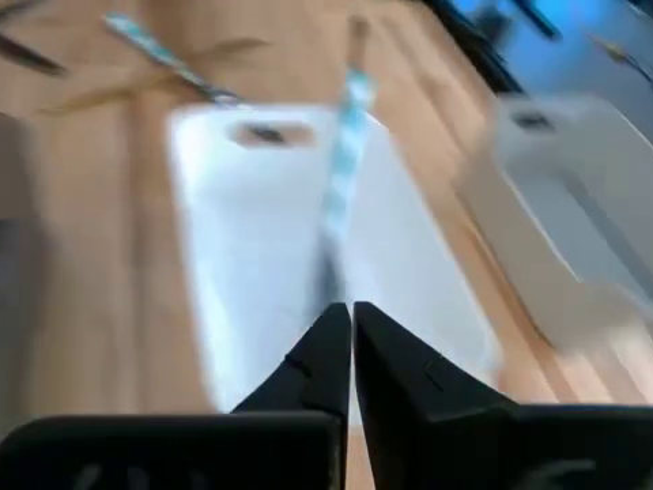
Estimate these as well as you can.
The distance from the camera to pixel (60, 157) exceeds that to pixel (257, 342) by 47 millimetres.
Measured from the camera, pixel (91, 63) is 390 millimetres away.
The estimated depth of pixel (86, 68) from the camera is 384 millimetres.
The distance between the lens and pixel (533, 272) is 325 millimetres.
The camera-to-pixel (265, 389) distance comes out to 63 millimetres.
